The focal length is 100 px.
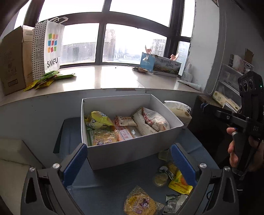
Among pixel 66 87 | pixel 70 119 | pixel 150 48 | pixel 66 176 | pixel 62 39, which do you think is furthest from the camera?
pixel 150 48

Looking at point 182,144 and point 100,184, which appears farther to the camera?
point 182,144

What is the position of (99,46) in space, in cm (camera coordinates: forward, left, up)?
(71.0, 26.3, 58.5)

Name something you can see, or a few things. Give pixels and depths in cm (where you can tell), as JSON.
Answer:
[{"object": "tissue pack", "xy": [179, 111], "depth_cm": 43.0}, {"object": "SANFU bag", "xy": [49, 49]}, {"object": "yellow sachet", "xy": [181, 184], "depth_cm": 23.0}, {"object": "white-red bag", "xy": [151, 121], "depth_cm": 36.2}, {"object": "cardboard box", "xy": [13, 63]}, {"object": "yellow bag", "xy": [97, 120], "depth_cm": 31.6}]

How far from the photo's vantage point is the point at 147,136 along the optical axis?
0.237m

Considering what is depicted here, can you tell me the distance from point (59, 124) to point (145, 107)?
0.423 meters

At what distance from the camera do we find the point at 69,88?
0.358 meters

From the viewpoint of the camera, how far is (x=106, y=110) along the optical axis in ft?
1.272

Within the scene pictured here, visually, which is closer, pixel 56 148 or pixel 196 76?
pixel 56 148

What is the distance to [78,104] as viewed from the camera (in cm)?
38.9

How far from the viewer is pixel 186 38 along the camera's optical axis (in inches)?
26.55

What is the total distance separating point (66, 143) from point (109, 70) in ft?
1.795

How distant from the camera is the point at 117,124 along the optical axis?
1.204 feet

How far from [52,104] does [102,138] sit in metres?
0.272

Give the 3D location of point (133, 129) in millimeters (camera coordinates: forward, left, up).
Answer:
(384, -13, -55)

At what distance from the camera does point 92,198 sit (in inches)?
7.16

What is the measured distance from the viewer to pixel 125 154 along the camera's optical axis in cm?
25.2

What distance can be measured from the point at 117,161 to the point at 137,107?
9.80 inches
